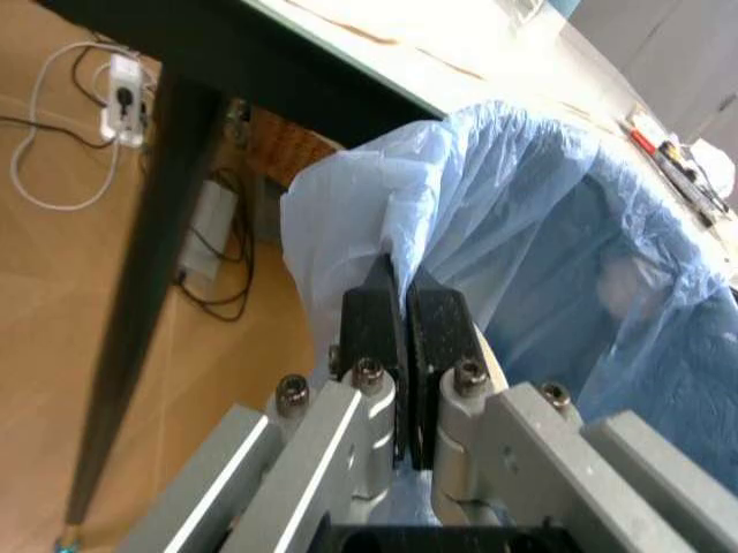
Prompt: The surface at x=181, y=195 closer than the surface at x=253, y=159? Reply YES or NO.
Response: YES

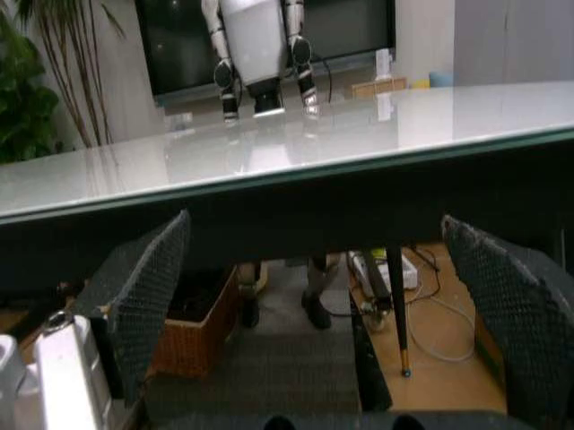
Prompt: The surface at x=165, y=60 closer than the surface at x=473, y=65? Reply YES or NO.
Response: NO

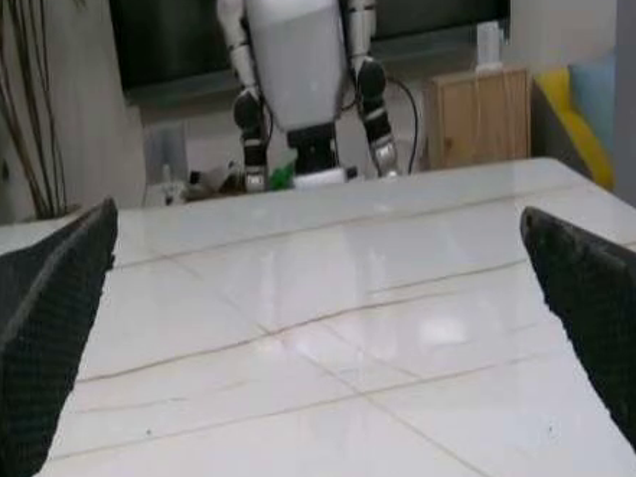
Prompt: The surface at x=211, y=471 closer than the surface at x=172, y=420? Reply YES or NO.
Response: YES

